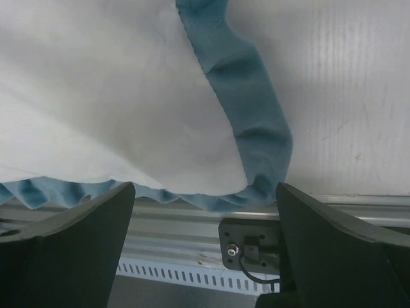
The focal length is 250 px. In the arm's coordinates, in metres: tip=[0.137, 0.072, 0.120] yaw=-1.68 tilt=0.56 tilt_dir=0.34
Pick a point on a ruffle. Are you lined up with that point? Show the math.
Ruffle: pixel (257, 128)
Where the gripper would land: (234, 132)
Error right in the picture ≈ 0.024 m
Error up in the picture ≈ 0.017 m
Picture right, in the arm's axes = (cos(yaw), sin(yaw)) = (cos(-1.68), sin(-1.68)) = (-0.109, -0.994)
Picture up, in the arm's axes = (-sin(yaw), cos(yaw)) = (0.994, -0.109)
Move = error right * picture right + error up * picture up = 0.024 * (-0.109, -0.994) + 0.017 * (0.994, -0.109) = (0.014, -0.026) m
Goal = tip + move = (0.137, 0.072) + (0.014, -0.026) = (0.151, 0.046) m
Distance to move = sqrt(0.014^2 + (-0.026)^2) = 0.030 m
Lined up (within 0.02 m)? 0.030 >= 0.02, so no
